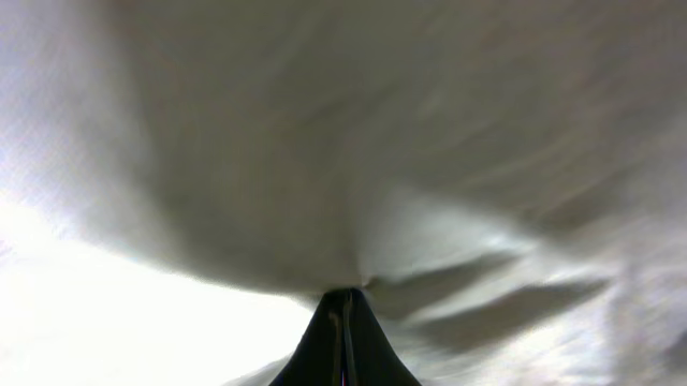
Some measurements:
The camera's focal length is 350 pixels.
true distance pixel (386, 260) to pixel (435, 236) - 14 mm
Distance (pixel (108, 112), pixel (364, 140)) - 53 mm
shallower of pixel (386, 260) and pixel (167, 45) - Pixel (167, 45)
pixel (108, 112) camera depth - 70 mm
